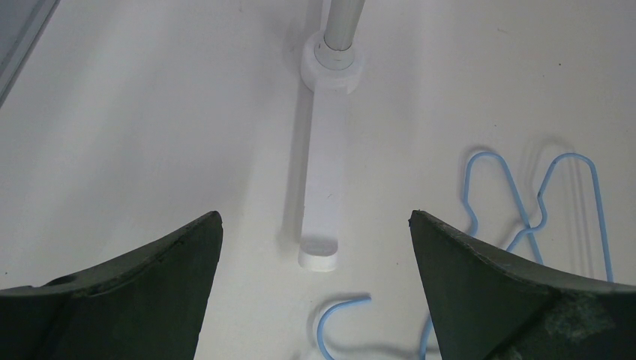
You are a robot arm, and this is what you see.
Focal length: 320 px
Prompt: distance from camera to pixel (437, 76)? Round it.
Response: ~13 in

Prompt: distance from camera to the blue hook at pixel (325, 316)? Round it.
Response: ~10 in

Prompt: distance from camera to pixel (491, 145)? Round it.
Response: ~12 in

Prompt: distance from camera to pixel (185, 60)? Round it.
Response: ~12 in

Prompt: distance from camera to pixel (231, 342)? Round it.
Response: ~9 in

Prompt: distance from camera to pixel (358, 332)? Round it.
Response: ~10 in

